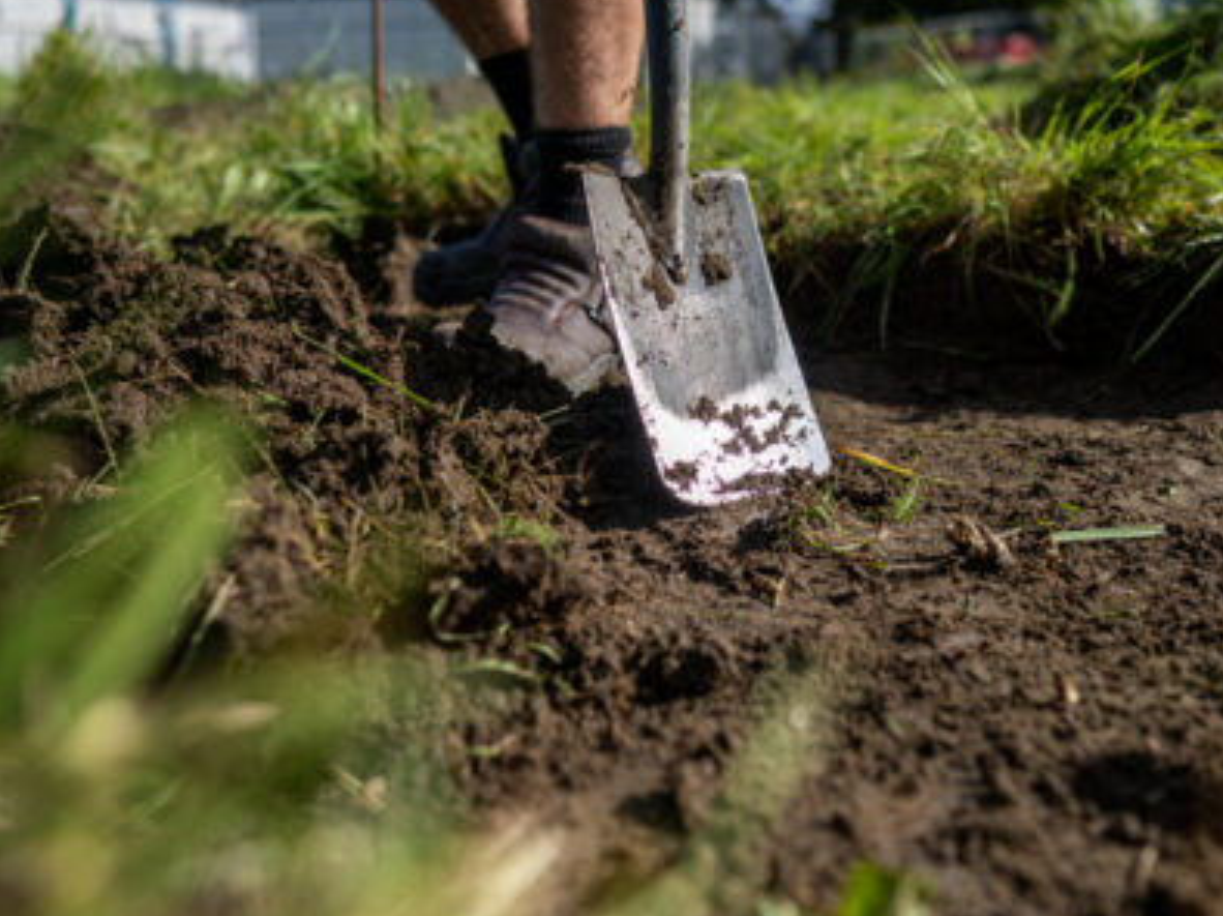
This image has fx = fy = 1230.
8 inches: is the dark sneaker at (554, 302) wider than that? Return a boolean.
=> False
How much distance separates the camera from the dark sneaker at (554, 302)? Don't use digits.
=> Forty-five inches
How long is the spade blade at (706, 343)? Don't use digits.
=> Eleven inches
